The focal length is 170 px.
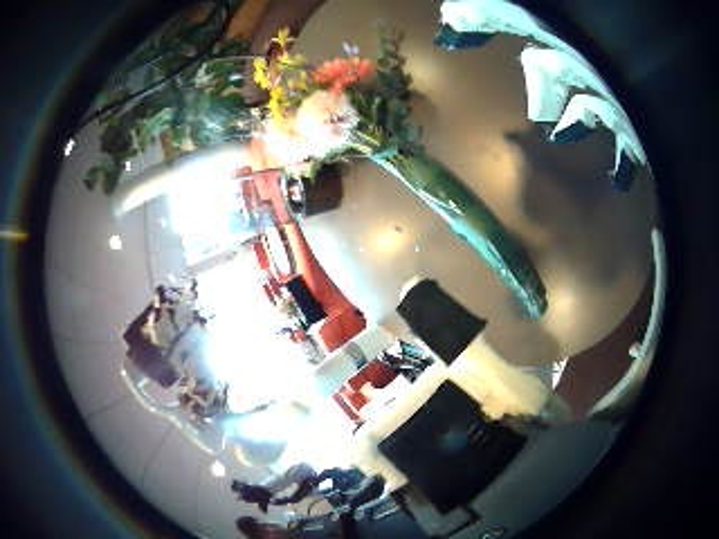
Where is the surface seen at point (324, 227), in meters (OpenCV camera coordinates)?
(-0.083, -0.104, 0.455)

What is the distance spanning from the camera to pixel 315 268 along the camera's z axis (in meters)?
1.107

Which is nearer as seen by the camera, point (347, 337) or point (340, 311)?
point (340, 311)

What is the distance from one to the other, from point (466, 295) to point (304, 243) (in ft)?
3.248

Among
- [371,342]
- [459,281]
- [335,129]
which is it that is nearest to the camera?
[335,129]

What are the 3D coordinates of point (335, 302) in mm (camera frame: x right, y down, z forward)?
(-145, 279, 1279)

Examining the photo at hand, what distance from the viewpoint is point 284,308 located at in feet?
4.215

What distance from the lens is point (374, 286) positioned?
0.387m

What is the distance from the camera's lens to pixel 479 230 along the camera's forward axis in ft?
0.466

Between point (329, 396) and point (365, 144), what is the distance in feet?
1.815

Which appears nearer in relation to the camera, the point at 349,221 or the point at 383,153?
the point at 383,153

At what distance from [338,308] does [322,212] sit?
1.080 meters

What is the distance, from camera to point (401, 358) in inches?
21.14

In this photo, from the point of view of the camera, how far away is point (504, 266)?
13.5cm

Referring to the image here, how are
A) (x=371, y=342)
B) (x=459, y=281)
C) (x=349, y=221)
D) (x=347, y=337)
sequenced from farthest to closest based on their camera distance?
1. (x=347, y=337)
2. (x=371, y=342)
3. (x=349, y=221)
4. (x=459, y=281)

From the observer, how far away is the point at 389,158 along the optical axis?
0.556ft

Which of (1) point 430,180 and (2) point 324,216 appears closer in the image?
(1) point 430,180

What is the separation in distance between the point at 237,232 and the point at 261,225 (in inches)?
1.76

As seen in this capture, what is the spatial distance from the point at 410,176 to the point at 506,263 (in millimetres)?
137

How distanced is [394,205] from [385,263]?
4.60 inches

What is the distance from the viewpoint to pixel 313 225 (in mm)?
502

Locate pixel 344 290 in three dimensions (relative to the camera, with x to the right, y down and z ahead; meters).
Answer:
(-0.030, 0.076, 0.510)

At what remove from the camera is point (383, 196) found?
10.54 inches
